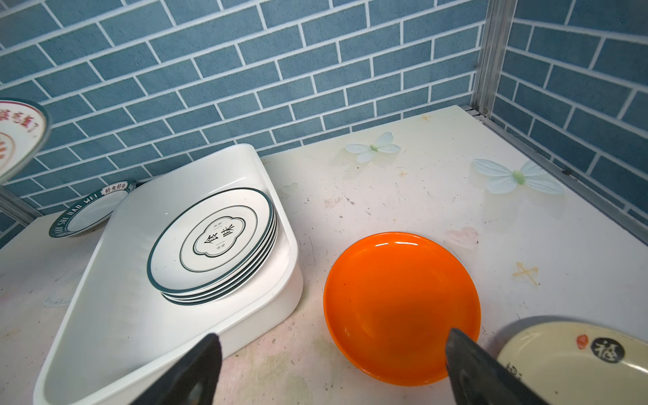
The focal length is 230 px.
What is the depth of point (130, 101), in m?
0.484
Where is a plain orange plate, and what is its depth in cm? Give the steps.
Location: (399, 304)
Endpoints: (352, 363), (448, 251)
Size in the image = √((448 - 352)² + (363 - 251)²) = 148 px
Physical size ≈ 14.9 cm
Distance = focal length · physical size / size in the image = 230 · 14.9 / 148 = 23.2 cm
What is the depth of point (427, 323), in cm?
22.3
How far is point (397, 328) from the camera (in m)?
0.226
